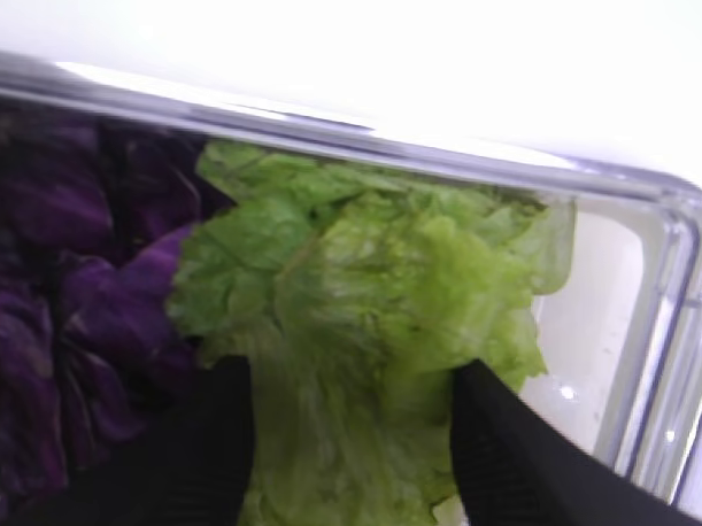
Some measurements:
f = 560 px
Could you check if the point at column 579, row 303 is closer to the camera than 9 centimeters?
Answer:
no
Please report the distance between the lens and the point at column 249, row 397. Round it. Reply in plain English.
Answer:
The point at column 249, row 397 sits about 12 centimeters away.
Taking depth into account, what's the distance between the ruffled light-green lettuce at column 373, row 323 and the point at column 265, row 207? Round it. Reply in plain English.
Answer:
Somewhere around 3 centimeters.
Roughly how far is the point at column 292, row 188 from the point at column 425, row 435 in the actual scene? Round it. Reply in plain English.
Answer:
~6 centimeters
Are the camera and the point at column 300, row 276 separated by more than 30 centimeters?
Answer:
no
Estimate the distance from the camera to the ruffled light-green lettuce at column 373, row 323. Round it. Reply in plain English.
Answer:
Looks like 12 centimeters.
